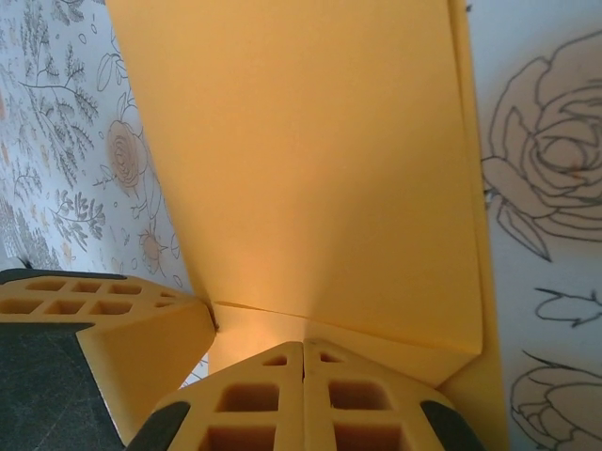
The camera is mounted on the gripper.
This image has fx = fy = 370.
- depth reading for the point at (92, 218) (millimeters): 191
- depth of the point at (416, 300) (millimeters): 68
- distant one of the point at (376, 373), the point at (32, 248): point at (32, 248)
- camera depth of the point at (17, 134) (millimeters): 264
